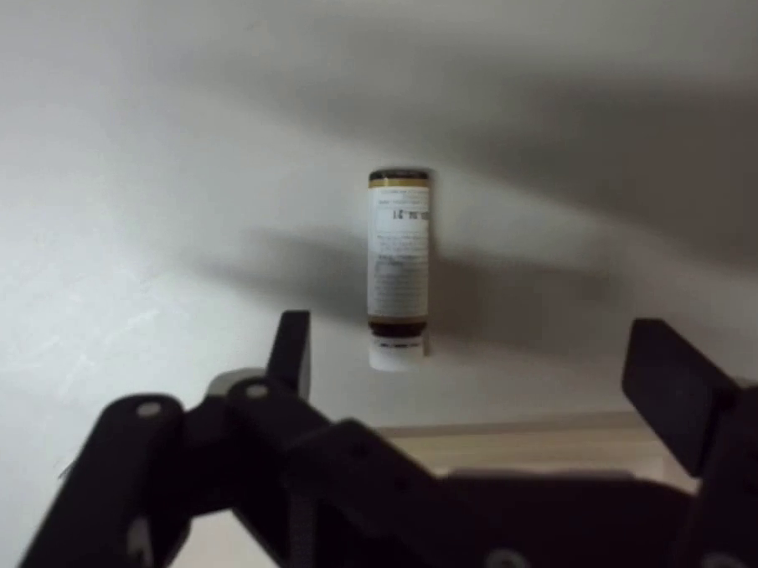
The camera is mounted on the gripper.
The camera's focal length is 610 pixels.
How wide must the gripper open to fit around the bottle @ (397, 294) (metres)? 0.024 metres
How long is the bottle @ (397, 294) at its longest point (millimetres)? 83 millimetres
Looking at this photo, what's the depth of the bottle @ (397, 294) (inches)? 9.9 inches
